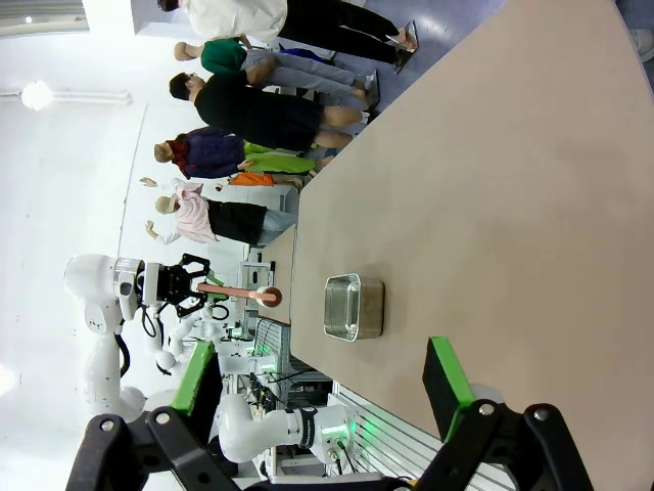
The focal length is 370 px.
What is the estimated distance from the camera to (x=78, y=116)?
4165mm

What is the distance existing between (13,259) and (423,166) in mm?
5295

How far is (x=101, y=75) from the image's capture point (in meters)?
3.91

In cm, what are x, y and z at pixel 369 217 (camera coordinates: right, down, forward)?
(8.6, -7.1, 77.8)

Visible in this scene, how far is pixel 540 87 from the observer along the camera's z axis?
0.36 metres

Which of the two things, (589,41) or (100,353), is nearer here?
(589,41)

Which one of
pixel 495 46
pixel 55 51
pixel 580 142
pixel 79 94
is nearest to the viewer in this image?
pixel 580 142

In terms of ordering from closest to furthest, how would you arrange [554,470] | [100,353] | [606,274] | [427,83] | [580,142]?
[554,470] → [606,274] → [580,142] → [427,83] → [100,353]

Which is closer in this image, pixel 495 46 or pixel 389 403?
pixel 495 46

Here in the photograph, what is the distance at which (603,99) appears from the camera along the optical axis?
27.6 cm

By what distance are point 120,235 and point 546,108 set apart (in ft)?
16.16

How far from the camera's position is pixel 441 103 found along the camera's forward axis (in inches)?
21.76

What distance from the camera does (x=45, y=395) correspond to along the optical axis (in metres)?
3.59

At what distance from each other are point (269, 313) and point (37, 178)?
4006mm

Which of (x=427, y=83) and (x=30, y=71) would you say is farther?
(x=30, y=71)

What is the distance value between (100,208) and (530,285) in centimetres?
506.8

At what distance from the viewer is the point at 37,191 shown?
3.86 metres

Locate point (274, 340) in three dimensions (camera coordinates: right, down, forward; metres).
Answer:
(-0.352, 0.576, 2.342)

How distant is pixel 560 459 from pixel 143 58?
510.6 centimetres

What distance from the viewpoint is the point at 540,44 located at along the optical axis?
35.2 cm

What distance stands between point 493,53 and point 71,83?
5440 mm

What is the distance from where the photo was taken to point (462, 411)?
0.327 feet

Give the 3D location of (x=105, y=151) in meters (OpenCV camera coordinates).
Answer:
(-3.044, -1.352, 4.316)
